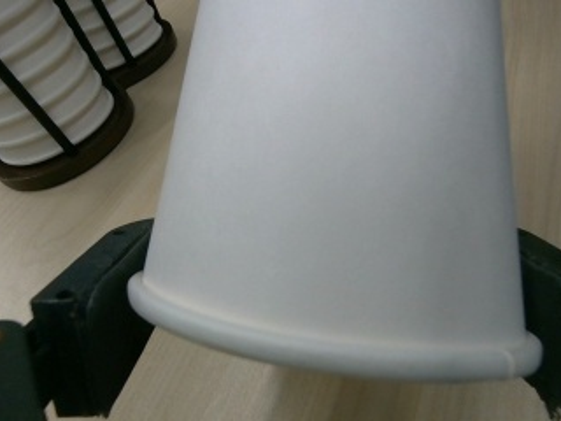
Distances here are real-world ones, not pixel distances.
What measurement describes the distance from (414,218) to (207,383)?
0.398 ft

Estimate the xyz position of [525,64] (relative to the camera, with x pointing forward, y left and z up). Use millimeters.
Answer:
(215, -140, 84)

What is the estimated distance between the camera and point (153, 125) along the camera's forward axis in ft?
0.87

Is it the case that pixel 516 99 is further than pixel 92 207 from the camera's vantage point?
No

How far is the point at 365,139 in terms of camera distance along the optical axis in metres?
0.05

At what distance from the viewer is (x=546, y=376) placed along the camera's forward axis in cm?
6.8

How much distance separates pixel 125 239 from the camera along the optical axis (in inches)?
3.08

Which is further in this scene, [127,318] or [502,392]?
[502,392]

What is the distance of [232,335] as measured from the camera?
0.172 feet

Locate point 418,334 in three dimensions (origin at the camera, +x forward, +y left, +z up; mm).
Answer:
(52, -19, -17)

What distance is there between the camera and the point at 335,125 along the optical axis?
5.4 cm

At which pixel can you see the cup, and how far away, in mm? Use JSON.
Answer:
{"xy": [332, 176], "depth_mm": 54}

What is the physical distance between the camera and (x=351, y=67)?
2.08 inches

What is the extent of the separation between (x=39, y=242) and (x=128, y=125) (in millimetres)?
98

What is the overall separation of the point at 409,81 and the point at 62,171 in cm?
24.4

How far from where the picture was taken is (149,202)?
217 millimetres

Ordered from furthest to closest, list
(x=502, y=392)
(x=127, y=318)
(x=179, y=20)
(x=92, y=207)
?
1. (x=179, y=20)
2. (x=92, y=207)
3. (x=502, y=392)
4. (x=127, y=318)
